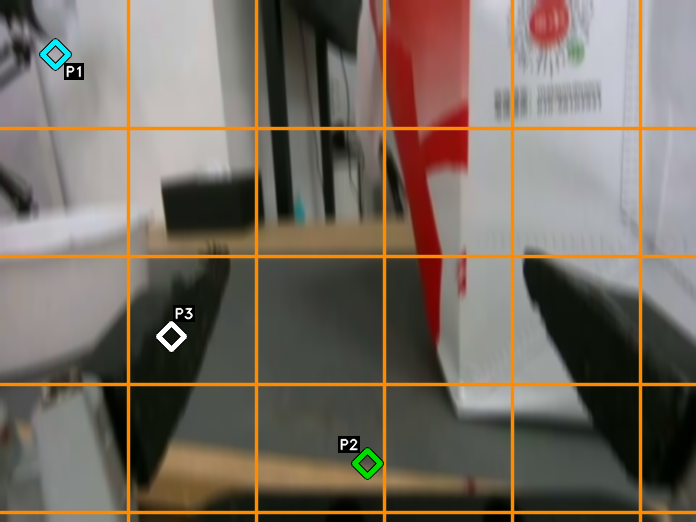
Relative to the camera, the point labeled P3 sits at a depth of 9 cm.
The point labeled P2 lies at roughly 24 cm from the camera.
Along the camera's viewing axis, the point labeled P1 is 94 cm out.
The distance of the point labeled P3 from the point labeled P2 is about 18 cm.
